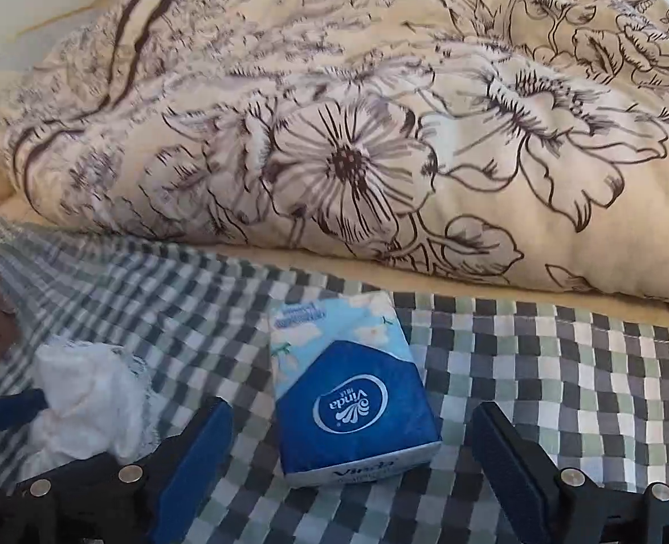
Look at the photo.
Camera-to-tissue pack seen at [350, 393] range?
~11.0 cm
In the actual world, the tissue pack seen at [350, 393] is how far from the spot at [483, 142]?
~12.6 cm
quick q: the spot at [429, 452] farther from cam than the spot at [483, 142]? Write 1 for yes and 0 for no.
0
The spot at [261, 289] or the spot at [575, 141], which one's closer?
the spot at [575, 141]
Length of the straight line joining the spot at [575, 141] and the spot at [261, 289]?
~17.6 cm
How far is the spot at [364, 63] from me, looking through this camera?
~21.7 cm
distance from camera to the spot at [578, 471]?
~6.0 cm
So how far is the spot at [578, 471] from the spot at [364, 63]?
~25.4 cm
